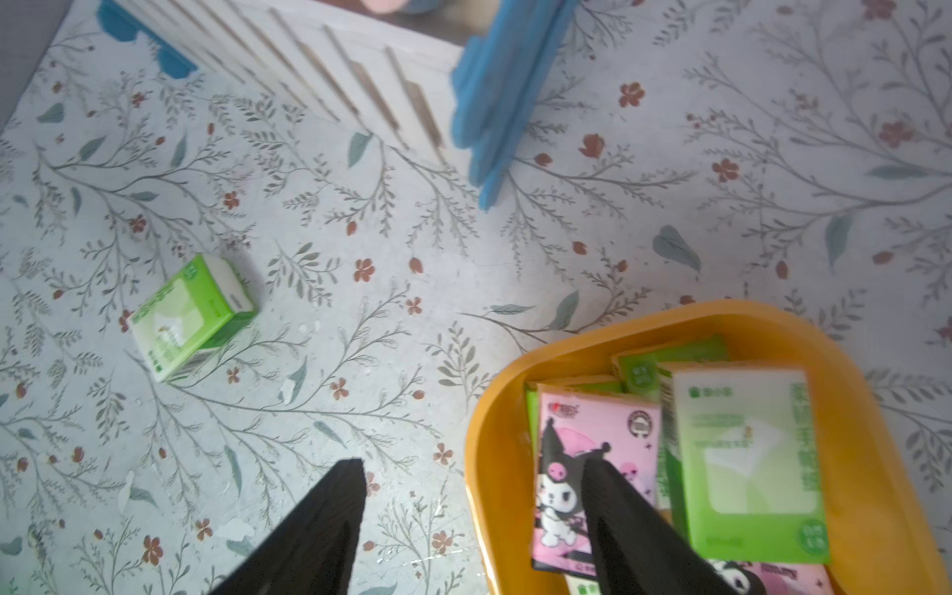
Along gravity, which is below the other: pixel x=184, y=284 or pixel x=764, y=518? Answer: It's pixel x=184, y=284.
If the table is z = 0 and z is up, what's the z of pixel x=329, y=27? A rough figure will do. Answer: Its height is 10 cm.
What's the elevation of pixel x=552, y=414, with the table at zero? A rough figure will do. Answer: Its height is 6 cm.
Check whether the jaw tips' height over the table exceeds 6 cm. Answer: Yes
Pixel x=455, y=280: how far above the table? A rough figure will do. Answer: It's 0 cm up.
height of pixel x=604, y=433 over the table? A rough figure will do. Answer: Its height is 6 cm.
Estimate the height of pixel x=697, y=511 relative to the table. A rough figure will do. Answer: It's 6 cm up.
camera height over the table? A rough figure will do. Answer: It's 22 cm up.
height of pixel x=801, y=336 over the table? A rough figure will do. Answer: Its height is 7 cm.
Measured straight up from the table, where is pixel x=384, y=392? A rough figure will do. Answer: It's 0 cm up.
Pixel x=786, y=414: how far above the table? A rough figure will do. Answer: It's 6 cm up.
